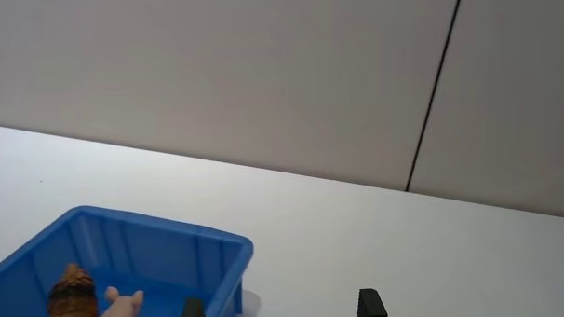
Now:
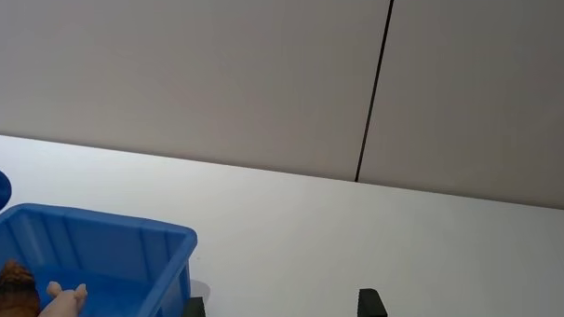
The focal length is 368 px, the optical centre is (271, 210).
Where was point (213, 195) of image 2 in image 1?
[262, 201]
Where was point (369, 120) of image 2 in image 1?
[426, 127]
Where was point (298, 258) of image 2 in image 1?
[351, 271]
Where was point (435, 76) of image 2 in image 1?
[502, 81]
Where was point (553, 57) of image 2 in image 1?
out of view
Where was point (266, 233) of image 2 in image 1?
[317, 243]
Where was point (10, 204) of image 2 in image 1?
[69, 206]
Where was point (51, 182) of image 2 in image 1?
[104, 184]
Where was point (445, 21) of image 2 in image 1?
[518, 22]
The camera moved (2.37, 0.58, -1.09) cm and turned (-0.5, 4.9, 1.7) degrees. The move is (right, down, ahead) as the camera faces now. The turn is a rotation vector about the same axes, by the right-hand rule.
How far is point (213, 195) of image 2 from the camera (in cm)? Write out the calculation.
Match in image 1: (262, 201)
Lens distortion: small
Corrected for the turn = (262, 201) rotated by (0.5, -4.9, -1.7) degrees = (230, 198)
Parallax in x = 230 - 213 = 17 px
Pixels from centre = 230 - 271 = -41 px
Depth = (focal length · move right - pixels from centre · move ahead) / parallax = (368 · 2.37 - (-41) · (-1.09)) / 17 = (872.16 - 44.69) / 17 = 827.47 / 17 = 48.7 cm
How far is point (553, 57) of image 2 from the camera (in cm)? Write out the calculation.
Match in image 1: out of view, so can't triangulate
Depth ≈ 41.4 cm
